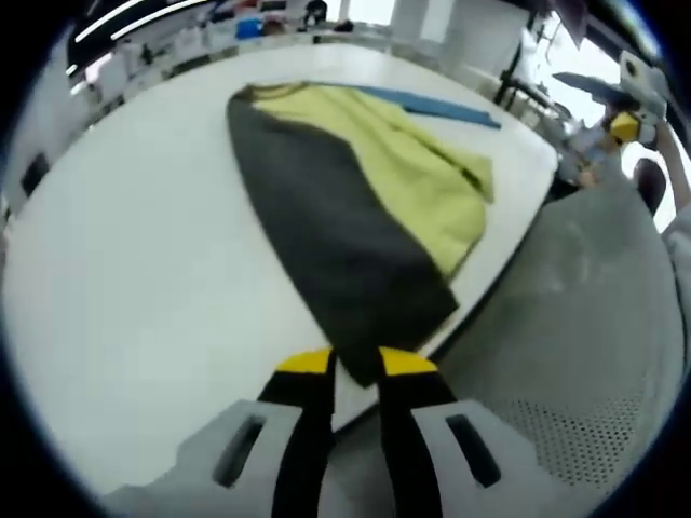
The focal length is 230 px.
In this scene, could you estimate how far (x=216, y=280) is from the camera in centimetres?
14.5

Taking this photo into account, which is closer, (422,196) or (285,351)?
(285,351)

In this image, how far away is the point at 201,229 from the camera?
166mm

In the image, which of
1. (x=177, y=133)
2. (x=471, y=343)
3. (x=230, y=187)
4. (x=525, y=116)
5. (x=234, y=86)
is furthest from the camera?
(x=525, y=116)

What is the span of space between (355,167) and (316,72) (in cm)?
43.4

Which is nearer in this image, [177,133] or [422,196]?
[422,196]

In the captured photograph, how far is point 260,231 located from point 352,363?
12.0 cm

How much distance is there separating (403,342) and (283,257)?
0.334ft

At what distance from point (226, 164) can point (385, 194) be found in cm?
17.6

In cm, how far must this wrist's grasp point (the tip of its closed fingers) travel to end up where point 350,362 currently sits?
1.6

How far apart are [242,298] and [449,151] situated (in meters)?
0.258

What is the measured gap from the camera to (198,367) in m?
0.111

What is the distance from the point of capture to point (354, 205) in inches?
7.40

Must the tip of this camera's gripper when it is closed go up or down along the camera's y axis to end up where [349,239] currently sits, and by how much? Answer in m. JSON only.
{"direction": "up", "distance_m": 0.061}

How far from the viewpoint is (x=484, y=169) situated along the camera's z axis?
0.232 metres

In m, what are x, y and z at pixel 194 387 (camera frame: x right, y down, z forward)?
(-0.103, 0.088, 0.103)

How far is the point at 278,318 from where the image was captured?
13.9 cm

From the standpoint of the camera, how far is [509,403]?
0.397 feet

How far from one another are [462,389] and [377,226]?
0.459 ft

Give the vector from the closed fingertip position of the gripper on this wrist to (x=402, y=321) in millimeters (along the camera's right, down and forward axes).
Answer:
(34, -6, 18)

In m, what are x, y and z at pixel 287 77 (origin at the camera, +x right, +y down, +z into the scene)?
(-0.155, -0.414, 0.407)

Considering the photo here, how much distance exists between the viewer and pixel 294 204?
182 mm

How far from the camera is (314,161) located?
0.696 ft

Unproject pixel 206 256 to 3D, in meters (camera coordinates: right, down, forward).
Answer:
(-0.115, 0.002, 0.154)

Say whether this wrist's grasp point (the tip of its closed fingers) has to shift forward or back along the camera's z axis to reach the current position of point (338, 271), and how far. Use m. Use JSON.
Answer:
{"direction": "forward", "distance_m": 0.031}

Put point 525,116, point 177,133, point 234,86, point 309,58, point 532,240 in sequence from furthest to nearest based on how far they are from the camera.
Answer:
point 525,116, point 309,58, point 234,86, point 177,133, point 532,240

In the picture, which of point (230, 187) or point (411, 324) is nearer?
point (411, 324)
